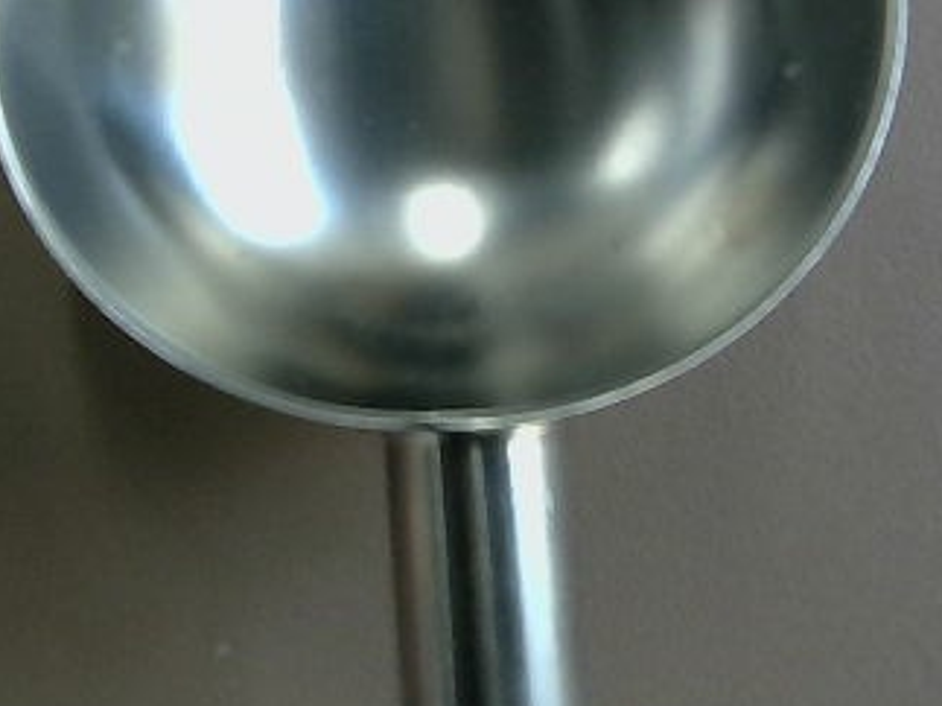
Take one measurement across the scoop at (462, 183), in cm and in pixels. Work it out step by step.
Real size ≈ 8.9 cm
Endpoints: (13, 183), (864, 183)
Apparent size = 864 - 13 = 851 px
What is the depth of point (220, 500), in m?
0.18
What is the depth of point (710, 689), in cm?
17.9
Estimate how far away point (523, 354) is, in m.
0.14
